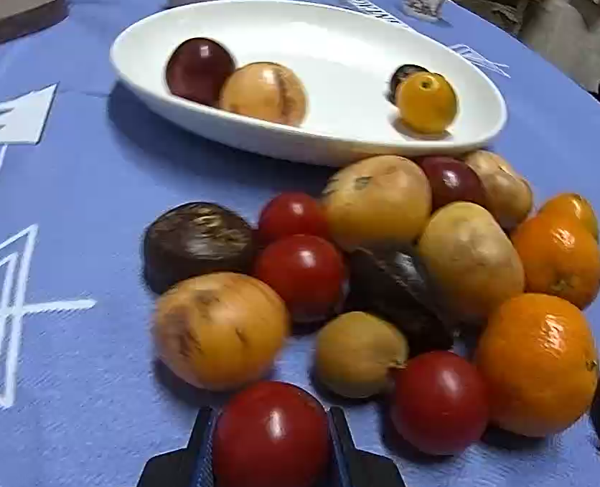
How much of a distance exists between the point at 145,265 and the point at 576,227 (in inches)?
6.86

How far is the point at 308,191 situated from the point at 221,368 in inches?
4.66

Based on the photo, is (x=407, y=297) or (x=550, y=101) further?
(x=550, y=101)

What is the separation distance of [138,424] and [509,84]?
0.454 m

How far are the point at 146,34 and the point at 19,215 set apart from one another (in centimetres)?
17.1

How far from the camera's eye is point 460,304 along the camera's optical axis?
14.6 cm

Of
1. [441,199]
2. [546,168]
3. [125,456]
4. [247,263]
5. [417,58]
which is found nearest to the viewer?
[125,456]

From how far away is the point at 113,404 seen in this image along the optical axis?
4.78 inches

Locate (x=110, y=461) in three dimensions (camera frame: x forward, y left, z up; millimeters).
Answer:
(108, 55, -62)

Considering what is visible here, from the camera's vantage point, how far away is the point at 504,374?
11.6 centimetres

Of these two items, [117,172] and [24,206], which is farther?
[117,172]

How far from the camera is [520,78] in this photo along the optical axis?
0.434 m

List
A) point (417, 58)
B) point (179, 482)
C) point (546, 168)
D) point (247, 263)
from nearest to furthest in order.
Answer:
point (179, 482)
point (247, 263)
point (546, 168)
point (417, 58)

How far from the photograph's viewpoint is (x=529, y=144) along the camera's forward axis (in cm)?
30.8

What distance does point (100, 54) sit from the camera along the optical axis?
32.5 centimetres

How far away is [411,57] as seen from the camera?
344 mm

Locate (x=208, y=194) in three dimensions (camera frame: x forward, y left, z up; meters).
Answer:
(0.202, 0.042, 0.023)

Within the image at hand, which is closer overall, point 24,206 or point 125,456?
point 125,456

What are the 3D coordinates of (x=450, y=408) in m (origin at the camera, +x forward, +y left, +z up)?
(0.111, -0.043, -0.044)

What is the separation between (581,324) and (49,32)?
50.9 cm

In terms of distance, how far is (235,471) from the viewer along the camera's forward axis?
9.4 cm

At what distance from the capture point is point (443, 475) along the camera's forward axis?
11.9 cm

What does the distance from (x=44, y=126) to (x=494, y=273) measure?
25.6 centimetres
